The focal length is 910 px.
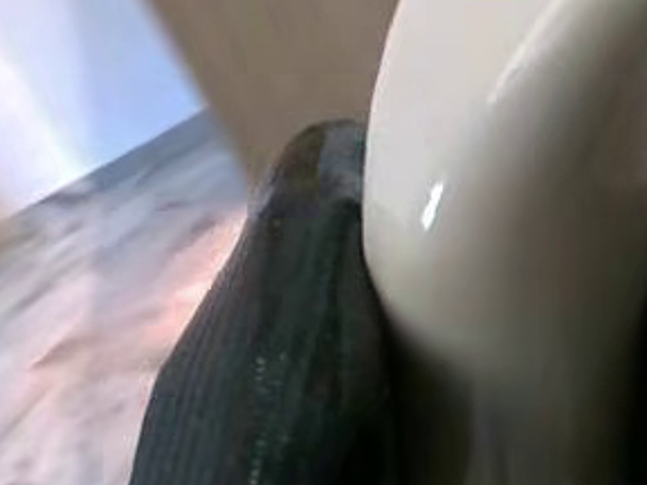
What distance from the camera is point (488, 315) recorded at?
0.062 m

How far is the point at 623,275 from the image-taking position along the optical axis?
0.061 m

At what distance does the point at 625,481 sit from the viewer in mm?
72

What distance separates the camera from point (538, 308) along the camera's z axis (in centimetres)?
6.1

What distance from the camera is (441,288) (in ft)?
0.204

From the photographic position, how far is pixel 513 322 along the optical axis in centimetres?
6.1

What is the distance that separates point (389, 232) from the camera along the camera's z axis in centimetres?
6.4

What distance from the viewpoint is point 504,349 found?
6.3cm
